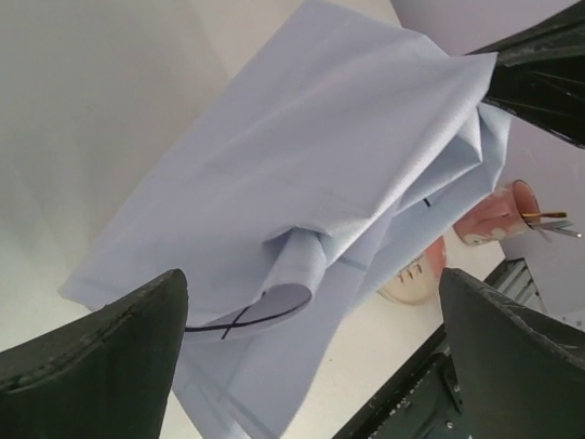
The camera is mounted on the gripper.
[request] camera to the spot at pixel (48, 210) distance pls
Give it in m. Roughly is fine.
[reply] 0.39 m
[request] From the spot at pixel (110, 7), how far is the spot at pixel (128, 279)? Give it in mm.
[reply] 367 mm
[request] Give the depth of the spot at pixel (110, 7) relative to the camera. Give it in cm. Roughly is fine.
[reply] 49 cm
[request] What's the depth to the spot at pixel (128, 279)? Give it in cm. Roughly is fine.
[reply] 24 cm
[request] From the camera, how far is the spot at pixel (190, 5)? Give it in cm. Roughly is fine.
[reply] 56 cm
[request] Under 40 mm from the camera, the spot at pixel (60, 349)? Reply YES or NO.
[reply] NO
